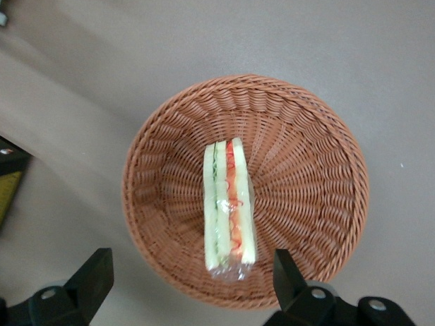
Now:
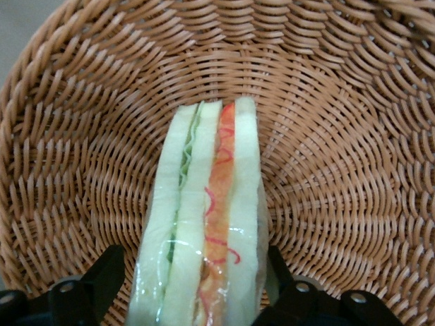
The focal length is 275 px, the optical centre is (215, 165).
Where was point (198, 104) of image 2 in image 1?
[215, 143]
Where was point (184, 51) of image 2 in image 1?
[204, 118]
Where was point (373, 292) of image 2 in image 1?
[319, 223]
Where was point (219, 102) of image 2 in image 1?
[225, 141]
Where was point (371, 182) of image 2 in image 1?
[304, 167]
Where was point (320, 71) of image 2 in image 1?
[270, 118]
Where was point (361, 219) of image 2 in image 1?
[304, 186]
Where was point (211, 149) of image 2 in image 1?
[225, 163]
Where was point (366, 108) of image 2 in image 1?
[295, 132]
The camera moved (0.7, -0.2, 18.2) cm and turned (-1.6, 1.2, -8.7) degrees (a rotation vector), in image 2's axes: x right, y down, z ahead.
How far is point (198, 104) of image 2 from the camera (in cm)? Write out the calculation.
Same point in image 1: (215, 143)
Lens distortion: small
With the camera's turn undone = (215, 143) rotated by (1.6, -1.2, 8.7) degrees = (213, 135)
Disparity in y = 135 - 104 = 31 px
Pixels from centre = 135 - 165 = -30 px
Depth = (focal length * move down - pixels from centre * move ahead) / disparity = (275 * (-0.2) - (-30) * 18.2) / 31 = (-55 - (-546)) / 31 = 491 / 31 = 15.8 cm
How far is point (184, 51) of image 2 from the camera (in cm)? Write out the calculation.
Same point in image 1: (204, 118)
Lens distortion: small
With the camera's turn undone = (204, 118) rotated by (1.6, -1.2, 8.7) degrees = (206, 108)
Disparity in y = 108 - 51 = 57 px
Pixels from centre = 108 - 165 = -57 px
Depth = (focal length * move down - pixels from centre * move ahead) / disparity = (275 * (-0.2) - (-57) * 18.2) / 57 = (-55 - (-1037.4)) / 57 = 982.4 / 57 = 17.2 cm
